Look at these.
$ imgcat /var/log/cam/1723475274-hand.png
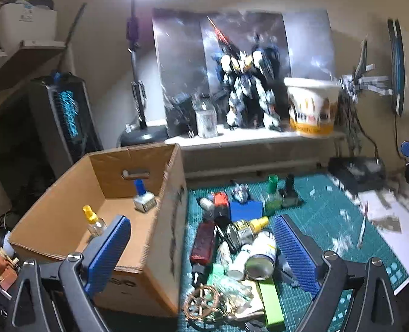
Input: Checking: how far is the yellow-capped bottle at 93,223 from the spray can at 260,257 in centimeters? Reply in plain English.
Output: Looks like 33.9 centimeters.
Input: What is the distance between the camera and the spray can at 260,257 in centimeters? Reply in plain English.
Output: The depth is 22.8 centimeters.
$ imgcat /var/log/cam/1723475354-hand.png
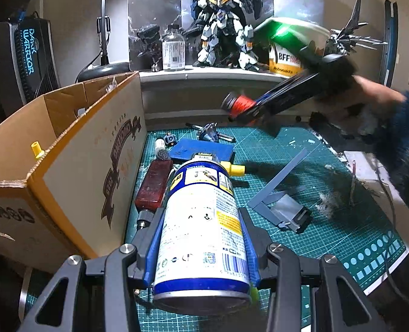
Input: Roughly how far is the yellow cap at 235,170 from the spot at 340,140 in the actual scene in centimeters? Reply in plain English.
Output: It's about 31.3 centimeters.
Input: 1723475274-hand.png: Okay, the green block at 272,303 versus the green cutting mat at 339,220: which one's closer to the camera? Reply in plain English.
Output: I'd say the green block.
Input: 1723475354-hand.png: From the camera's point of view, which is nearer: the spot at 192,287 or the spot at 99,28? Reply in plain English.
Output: It looks like the spot at 192,287 is nearer.
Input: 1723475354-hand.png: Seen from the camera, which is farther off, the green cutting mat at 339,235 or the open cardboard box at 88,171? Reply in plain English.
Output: The green cutting mat, I'd say.
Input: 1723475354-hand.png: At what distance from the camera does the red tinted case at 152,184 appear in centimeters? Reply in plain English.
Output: It's 24.3 centimeters away.
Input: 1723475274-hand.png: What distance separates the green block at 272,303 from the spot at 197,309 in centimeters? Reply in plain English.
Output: They're about 10.8 centimeters apart.
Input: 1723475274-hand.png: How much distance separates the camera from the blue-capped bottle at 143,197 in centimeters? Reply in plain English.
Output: 43.9 centimeters.
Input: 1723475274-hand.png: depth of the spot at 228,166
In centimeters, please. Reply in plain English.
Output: The depth is 57.6 centimeters.
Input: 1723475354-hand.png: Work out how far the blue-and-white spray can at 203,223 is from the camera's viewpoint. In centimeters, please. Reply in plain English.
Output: I'd say 8.3 centimeters.
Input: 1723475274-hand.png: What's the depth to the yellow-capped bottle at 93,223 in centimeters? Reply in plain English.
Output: Its depth is about 34.2 centimeters.
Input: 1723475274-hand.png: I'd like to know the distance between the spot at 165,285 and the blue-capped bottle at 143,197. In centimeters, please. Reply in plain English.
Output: 27.6 centimeters
